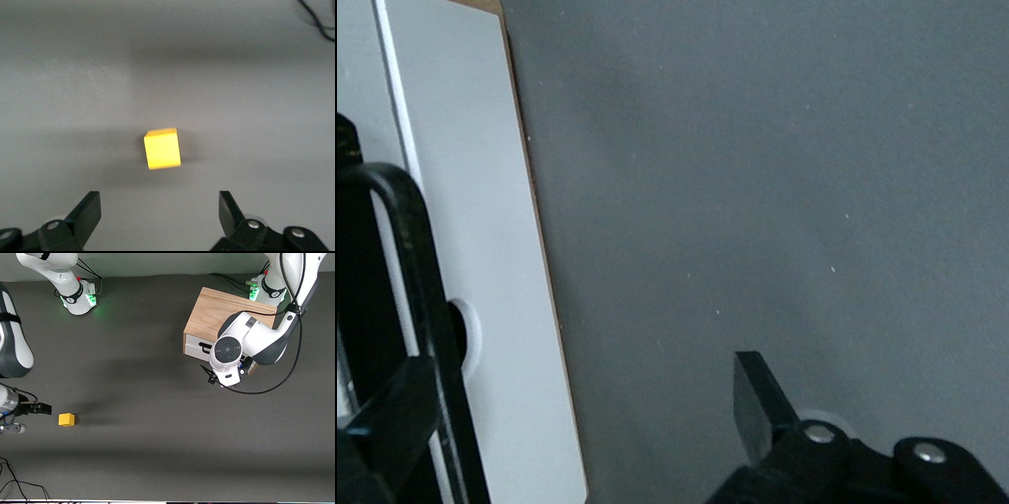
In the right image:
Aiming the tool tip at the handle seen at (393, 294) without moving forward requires 79 millimeters to the left and 20 millimeters up.
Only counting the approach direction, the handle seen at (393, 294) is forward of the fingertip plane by 37 millimeters.
